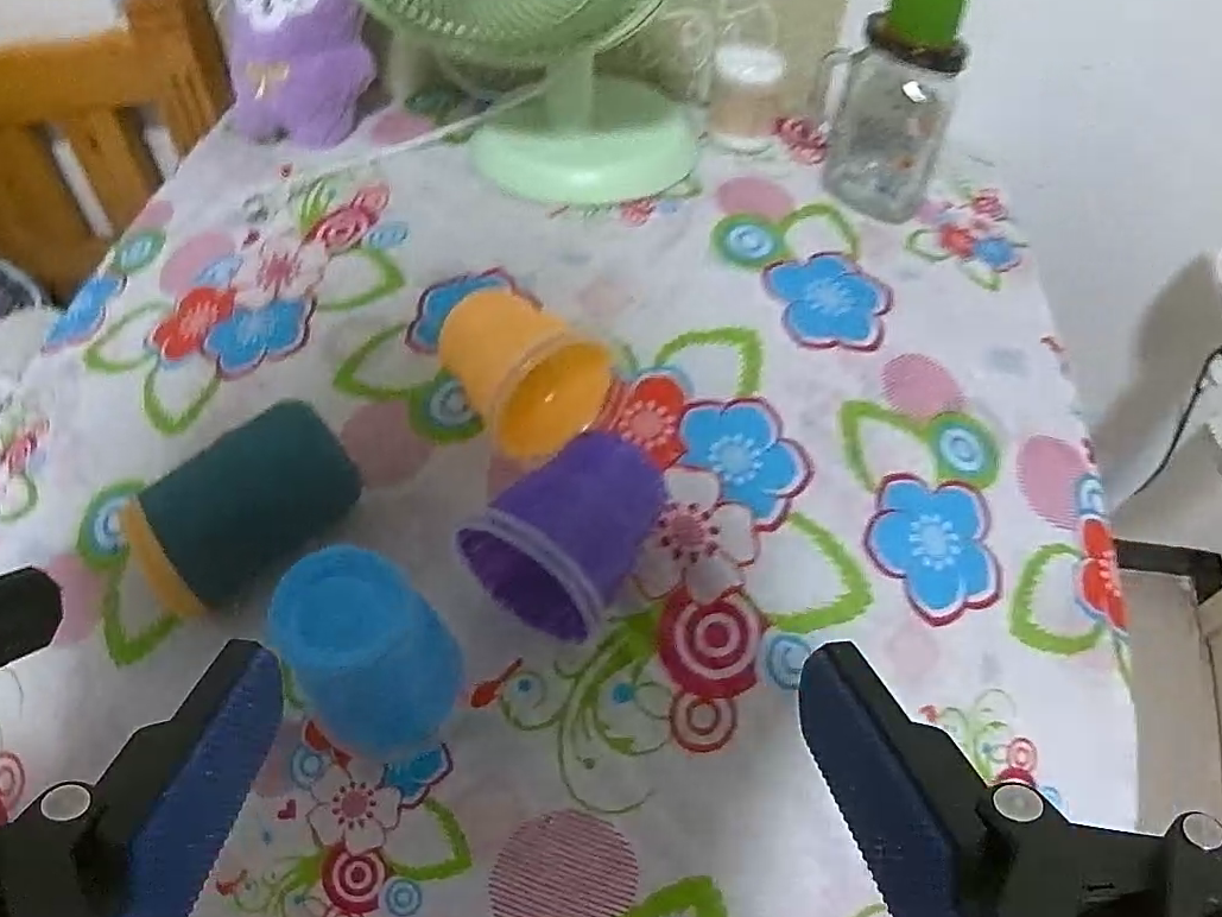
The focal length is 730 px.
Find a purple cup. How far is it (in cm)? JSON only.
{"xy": [564, 532], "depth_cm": 27.4}
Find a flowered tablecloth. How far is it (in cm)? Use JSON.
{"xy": [926, 378], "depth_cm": 39.2}
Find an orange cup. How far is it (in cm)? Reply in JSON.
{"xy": [526, 374], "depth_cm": 34.7}
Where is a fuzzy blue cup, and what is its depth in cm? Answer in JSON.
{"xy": [366, 665], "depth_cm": 23.6}
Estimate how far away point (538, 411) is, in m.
0.36
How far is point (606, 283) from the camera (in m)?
0.45
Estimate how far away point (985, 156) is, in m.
0.54
